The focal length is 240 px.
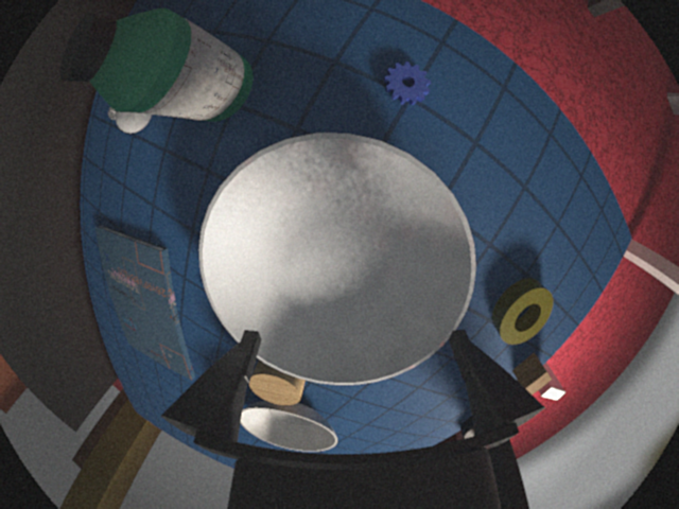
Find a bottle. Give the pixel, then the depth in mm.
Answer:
[171, 79], 66 mm

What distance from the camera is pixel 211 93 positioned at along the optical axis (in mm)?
100

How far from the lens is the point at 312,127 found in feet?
0.465

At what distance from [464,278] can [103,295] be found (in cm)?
47.8

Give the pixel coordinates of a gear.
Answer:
[410, 76]

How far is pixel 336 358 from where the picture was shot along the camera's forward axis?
0.620 ft

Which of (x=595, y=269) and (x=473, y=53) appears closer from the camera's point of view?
(x=473, y=53)

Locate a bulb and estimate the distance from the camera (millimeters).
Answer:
(129, 120), 115 millimeters

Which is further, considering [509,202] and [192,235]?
[192,235]

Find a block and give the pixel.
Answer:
(532,373)

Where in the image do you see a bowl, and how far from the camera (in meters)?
(337, 258), 0.172 meters

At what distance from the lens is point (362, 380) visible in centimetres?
17.5

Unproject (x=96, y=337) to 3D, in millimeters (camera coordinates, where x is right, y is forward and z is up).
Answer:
(-734, 403, -251)

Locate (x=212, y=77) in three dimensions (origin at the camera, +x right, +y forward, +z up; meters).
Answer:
(-0.069, 0.090, 0.097)

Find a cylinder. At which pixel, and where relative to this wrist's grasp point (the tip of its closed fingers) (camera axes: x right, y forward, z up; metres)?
(276,385), offset (-0.070, 0.078, -0.081)

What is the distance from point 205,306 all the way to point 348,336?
0.148m

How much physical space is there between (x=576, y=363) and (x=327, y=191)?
243.3 cm

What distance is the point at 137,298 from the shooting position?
0.213m

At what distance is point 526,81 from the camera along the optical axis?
10.5cm

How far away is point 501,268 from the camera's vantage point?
16.6 centimetres

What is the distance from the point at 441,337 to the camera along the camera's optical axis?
0.152 meters

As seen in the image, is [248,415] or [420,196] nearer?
[420,196]

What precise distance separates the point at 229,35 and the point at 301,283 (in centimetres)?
21.4
